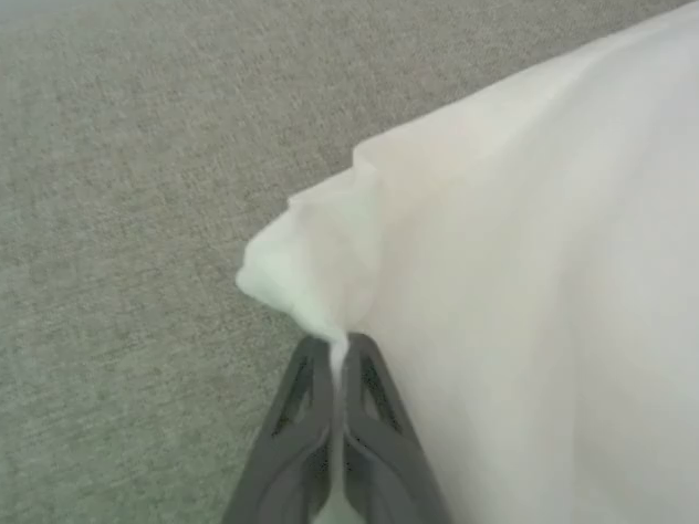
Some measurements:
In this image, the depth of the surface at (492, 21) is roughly 166 millimetres.
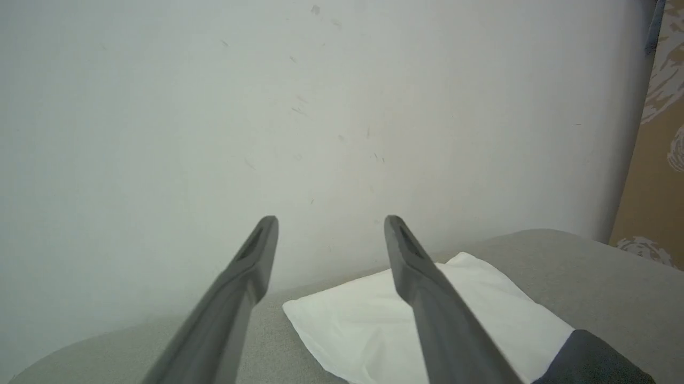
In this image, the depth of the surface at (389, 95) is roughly 565 millimetres.
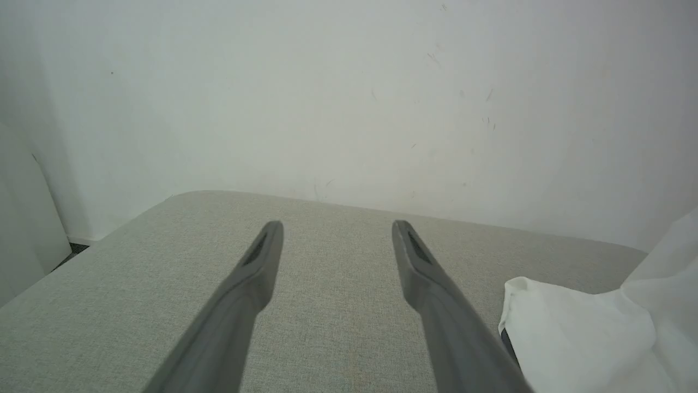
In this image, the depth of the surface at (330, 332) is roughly 266 millimetres.
